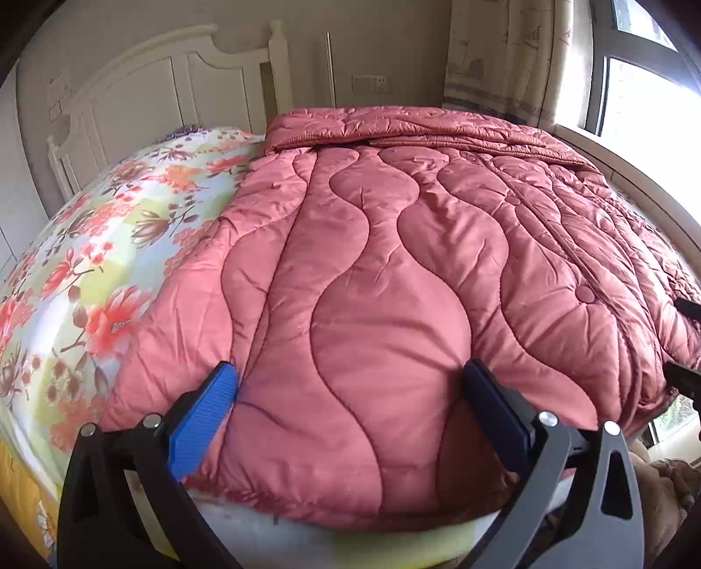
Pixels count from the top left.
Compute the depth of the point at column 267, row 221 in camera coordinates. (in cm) 17.7
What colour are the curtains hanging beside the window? Beige or cream
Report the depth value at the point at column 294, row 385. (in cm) 9.8
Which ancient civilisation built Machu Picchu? Machu Picchu was built by the Inca in the 15th century.
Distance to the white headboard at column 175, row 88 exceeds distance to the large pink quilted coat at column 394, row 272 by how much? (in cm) 60.8
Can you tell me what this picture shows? A pink quilted garment is spread out on a bed with floral bedding beside a window, with black gripper jaws reaching in from the bottom and right edges.
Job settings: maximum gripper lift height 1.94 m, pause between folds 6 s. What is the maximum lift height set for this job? 1.94 m
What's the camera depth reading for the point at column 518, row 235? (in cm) 15.2
